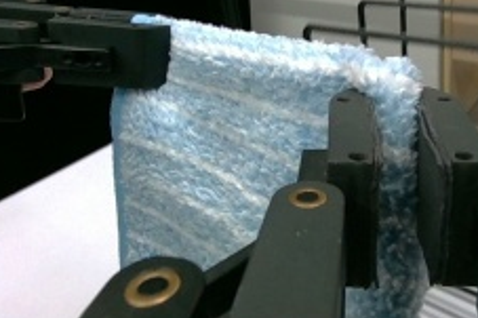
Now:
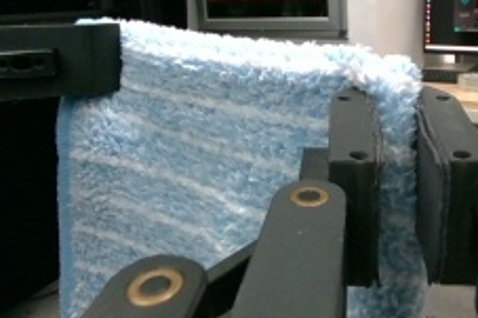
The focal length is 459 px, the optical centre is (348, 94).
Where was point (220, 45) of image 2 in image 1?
moved
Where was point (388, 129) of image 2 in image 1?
moved
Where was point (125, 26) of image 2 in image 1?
moved
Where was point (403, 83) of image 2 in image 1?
moved
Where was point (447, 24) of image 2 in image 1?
out of view
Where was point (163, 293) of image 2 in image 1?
on the gripper
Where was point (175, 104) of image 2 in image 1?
moved
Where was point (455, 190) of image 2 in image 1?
on the gripper
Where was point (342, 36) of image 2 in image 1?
out of view
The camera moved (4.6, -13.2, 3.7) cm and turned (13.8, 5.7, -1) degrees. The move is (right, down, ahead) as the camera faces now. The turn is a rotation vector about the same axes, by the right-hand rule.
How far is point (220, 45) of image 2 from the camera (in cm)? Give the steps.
Match in image 1: it moved, so can't triangulate
Depth: about 14.6 cm
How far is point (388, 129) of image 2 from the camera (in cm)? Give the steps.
Match in image 1: it moved, so can't triangulate
Depth: about 9.8 cm
